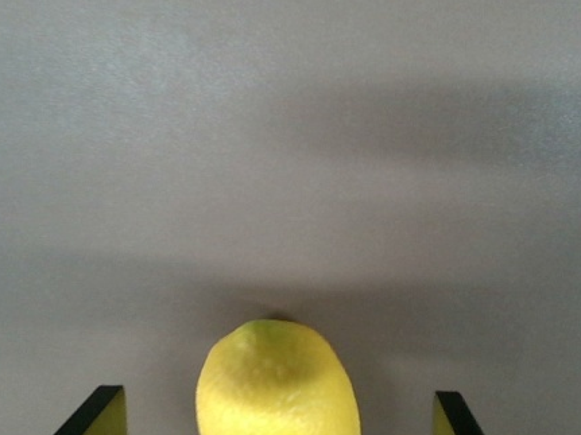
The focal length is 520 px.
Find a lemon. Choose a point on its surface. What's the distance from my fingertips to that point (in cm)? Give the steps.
Where the fingertips would meet: pixel (280, 415), depth: about 16.4 cm
Lemon: pixel (279, 419), depth: about 18.4 cm
Ahead = object depth - fingertip depth = 18.4 - 16.4 = 2.0 cm
Right of the fingertips: about -0.1 cm
Down from the fingertips: about 0.9 cm
Total distance = sqrt(ahead^2 + right^2 + down^2) = sqrt(2.0^2 + (-0.1)^2 + 0.9^2) = 2.2 cm
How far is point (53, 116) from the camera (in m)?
0.22
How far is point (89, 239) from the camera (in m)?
0.23
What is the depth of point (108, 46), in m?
0.21
